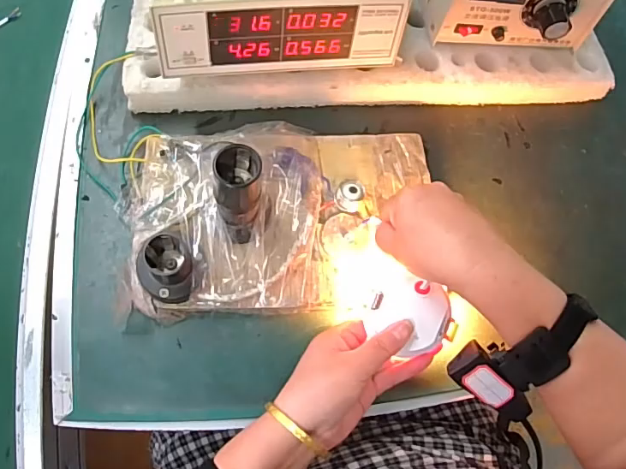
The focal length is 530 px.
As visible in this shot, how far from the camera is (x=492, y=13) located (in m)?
0.482

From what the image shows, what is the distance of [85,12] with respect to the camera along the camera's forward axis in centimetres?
54.8

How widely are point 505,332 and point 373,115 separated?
0.931 ft

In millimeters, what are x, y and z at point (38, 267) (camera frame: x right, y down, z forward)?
(-262, 41, 457)

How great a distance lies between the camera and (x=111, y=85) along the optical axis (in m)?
0.512

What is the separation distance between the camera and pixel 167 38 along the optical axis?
39.5 centimetres

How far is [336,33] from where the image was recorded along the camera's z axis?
1.373ft

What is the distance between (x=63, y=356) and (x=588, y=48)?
2.147ft

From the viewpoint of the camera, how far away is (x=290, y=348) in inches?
17.84

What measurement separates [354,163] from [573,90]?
0.911ft

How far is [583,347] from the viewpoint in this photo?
0.311 metres

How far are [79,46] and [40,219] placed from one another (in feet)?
0.685

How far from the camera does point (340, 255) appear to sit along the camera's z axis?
0.459 metres

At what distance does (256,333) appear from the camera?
0.452m

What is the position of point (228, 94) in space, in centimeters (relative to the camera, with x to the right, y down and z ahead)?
(-8.2, -13.4, 49.1)

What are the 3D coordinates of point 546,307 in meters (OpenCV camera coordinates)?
(0.152, 0.053, 0.321)

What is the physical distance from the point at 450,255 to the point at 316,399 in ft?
0.455
